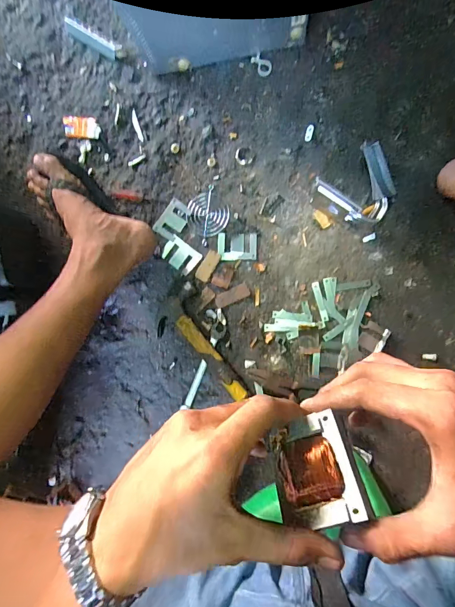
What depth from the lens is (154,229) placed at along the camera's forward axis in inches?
25.40

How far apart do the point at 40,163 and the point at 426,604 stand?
73.1 cm

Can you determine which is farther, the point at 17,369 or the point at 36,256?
the point at 36,256

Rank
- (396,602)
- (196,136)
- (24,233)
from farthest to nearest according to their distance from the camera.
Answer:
(196,136)
(24,233)
(396,602)

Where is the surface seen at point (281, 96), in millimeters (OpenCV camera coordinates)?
(94, -357, 646)

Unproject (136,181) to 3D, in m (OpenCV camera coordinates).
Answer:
(-0.160, -0.215, 0.664)

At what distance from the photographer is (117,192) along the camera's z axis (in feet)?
2.184

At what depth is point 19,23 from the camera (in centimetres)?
70.2

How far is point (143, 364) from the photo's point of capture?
2.111ft

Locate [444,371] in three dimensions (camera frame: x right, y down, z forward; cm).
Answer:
(13.7, 4.3, 23.7)

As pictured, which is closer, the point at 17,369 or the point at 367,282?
the point at 17,369

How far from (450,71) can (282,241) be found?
0.373 m

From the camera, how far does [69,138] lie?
0.677m

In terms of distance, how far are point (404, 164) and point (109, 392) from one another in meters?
0.623

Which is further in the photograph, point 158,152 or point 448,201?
point 158,152

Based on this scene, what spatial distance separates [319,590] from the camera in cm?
34.0

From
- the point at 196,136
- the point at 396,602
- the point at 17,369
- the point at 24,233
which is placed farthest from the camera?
the point at 196,136

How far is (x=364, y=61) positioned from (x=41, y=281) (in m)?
0.651

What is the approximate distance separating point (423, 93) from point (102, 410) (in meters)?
0.746

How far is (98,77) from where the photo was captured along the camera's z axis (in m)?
0.681

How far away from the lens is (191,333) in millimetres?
610

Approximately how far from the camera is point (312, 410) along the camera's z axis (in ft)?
0.837

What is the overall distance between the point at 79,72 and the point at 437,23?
61.3cm
